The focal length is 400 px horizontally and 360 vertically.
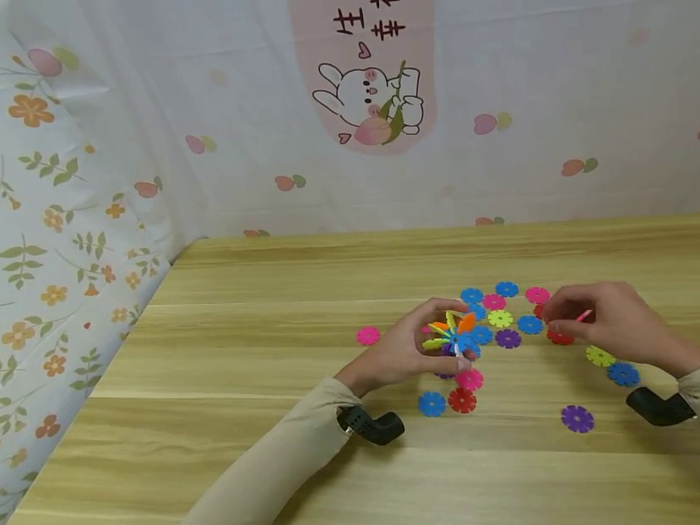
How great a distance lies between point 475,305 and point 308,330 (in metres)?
0.24

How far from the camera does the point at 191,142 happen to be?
0.61 metres

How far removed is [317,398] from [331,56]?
1.463 feet

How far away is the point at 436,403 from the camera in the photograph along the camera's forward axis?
46.3 centimetres

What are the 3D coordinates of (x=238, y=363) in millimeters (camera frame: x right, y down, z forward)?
(-151, 153, 549)

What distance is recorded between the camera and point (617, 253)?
0.59 meters

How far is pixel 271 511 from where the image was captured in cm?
35.6

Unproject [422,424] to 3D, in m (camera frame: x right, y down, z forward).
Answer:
(0.084, 0.205, 0.446)

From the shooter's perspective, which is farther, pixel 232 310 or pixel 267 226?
pixel 267 226

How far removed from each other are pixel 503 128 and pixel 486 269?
22.8 cm

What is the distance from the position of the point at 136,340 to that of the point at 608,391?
648mm

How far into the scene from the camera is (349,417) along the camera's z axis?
402 mm

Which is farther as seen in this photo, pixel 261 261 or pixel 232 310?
pixel 261 261

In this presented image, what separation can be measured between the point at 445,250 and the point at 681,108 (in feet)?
1.23

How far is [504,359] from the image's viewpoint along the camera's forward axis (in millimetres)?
488

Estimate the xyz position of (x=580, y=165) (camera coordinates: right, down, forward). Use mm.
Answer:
(343, -160, 570)

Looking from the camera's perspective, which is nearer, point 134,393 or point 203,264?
point 134,393

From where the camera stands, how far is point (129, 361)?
58.6 cm

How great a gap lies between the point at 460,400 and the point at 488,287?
19.9 cm

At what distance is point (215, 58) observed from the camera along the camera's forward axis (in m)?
0.51

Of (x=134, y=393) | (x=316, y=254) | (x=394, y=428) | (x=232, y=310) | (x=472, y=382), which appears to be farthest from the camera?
(x=316, y=254)

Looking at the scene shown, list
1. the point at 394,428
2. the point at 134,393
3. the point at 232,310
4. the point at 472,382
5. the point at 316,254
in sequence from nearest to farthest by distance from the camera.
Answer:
the point at 394,428 → the point at 472,382 → the point at 134,393 → the point at 232,310 → the point at 316,254

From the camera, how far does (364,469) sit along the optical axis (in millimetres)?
423
